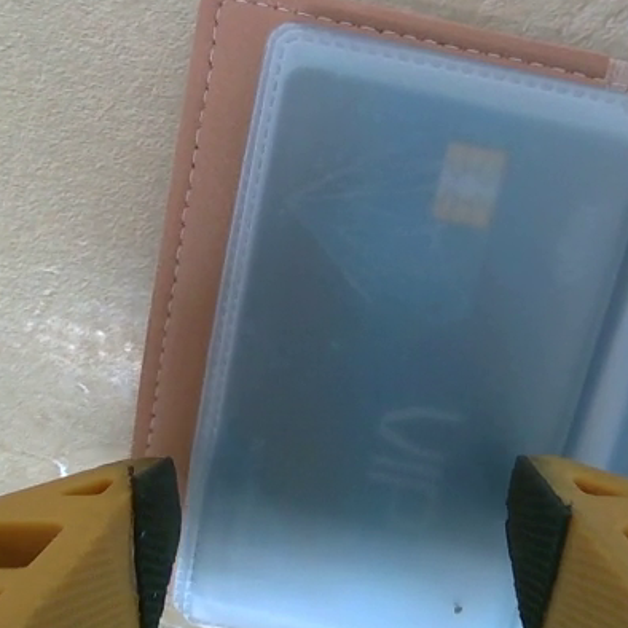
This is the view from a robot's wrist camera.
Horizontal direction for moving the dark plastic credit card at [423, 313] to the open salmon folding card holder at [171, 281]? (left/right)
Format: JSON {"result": "left"}
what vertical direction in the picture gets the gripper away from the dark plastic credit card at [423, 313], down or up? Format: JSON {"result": "down"}
